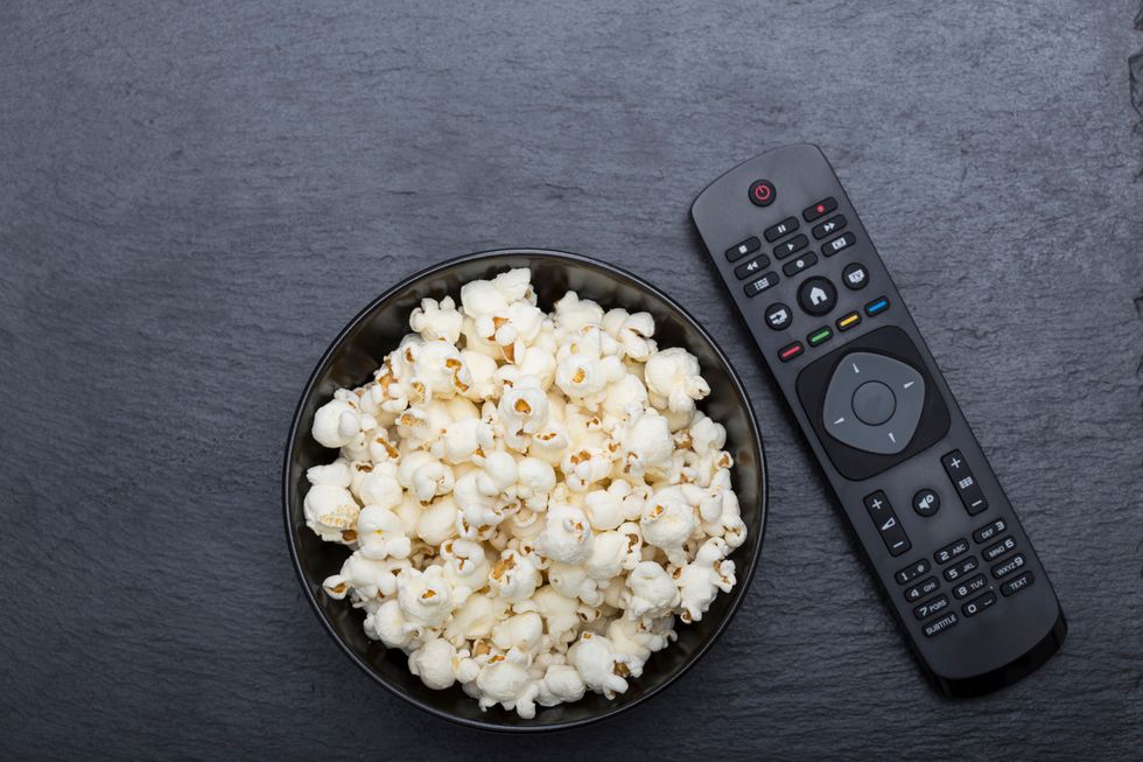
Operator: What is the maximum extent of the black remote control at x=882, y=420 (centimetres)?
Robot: ~20.6 cm.
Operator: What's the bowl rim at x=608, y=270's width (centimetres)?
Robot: ~16.1 cm.
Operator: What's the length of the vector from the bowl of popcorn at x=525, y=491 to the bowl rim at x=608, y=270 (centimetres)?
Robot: ~8.5 cm.
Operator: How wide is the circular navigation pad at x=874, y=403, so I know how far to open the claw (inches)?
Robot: ~1.4 in.
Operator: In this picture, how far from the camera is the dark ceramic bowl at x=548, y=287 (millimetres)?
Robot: ~530 mm.
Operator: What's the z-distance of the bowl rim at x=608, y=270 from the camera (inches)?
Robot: ~20.4 in.
